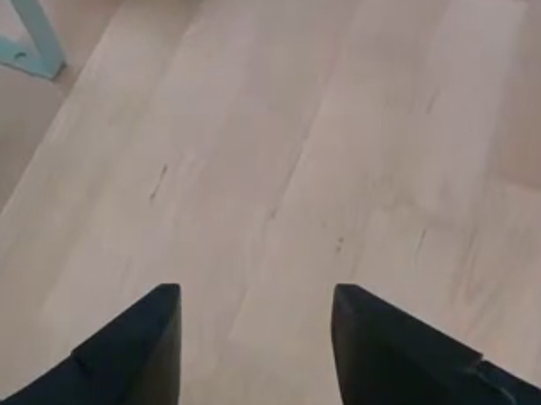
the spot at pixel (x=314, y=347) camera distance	282 mm
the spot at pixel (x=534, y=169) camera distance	326 mm
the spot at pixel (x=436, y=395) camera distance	70 mm
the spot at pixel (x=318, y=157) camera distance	322 mm
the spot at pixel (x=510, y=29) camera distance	361 mm
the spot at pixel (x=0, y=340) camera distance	272 mm
